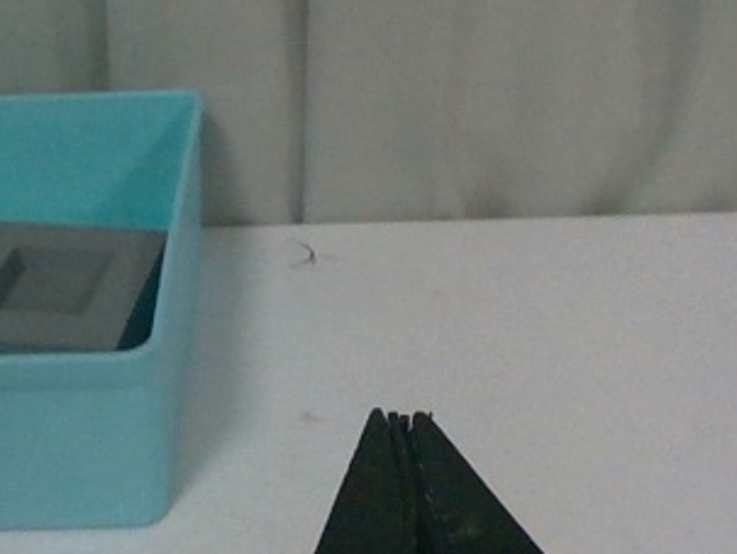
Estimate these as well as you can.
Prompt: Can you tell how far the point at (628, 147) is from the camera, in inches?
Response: 24.4 inches

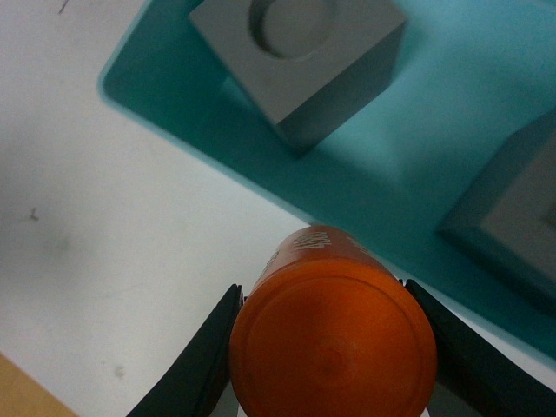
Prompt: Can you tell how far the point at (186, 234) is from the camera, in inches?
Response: 11.0 inches

